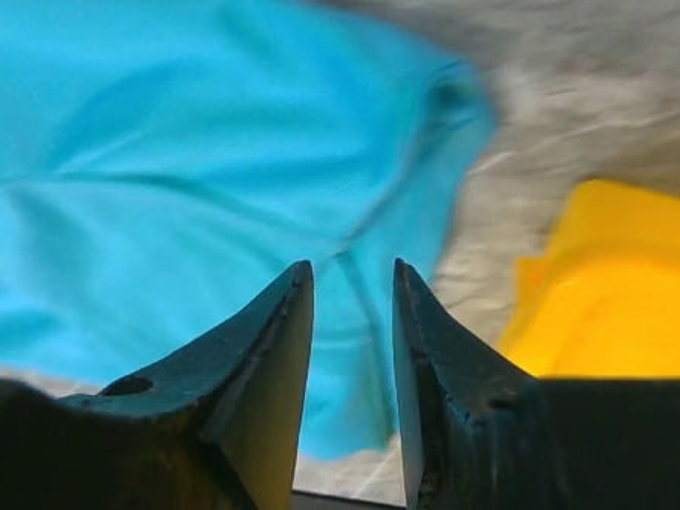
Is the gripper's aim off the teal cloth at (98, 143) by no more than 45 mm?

no

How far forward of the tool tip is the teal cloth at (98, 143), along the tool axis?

About 7.6 cm.

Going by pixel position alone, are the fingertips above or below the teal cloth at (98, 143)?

Below.

